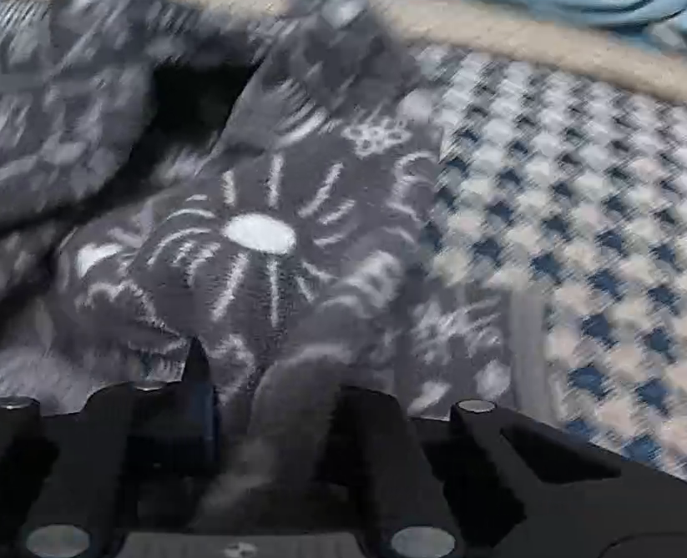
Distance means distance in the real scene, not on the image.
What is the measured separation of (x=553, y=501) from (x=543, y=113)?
0.866 ft

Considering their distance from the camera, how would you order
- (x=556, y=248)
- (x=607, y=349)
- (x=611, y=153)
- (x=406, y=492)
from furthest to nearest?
(x=611, y=153), (x=556, y=248), (x=607, y=349), (x=406, y=492)

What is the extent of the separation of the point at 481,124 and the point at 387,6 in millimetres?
115

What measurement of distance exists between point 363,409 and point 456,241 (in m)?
0.153

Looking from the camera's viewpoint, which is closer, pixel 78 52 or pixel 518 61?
pixel 78 52

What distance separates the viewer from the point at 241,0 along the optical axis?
37.7 cm

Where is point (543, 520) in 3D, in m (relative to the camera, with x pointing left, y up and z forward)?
(-0.023, -0.027, 0.064)

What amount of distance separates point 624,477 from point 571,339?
14.4 centimetres

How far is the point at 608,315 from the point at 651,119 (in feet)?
0.476

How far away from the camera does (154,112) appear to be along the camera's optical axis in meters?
0.208

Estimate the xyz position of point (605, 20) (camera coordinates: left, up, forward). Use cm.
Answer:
(-15.9, 14.4, 32.0)

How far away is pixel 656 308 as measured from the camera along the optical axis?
216mm

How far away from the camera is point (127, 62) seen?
0.190 meters

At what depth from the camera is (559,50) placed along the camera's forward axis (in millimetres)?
326

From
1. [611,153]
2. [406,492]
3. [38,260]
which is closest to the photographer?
[406,492]

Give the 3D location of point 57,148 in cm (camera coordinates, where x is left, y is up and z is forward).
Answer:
(9.1, 4.1, 18.1)

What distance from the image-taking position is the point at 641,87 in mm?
315

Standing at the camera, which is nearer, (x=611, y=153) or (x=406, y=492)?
(x=406, y=492)

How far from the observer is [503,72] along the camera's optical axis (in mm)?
324

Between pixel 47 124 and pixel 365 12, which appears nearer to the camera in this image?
pixel 47 124

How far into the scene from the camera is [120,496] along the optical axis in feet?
0.220

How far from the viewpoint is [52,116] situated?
0.182 metres

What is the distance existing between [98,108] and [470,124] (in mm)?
175
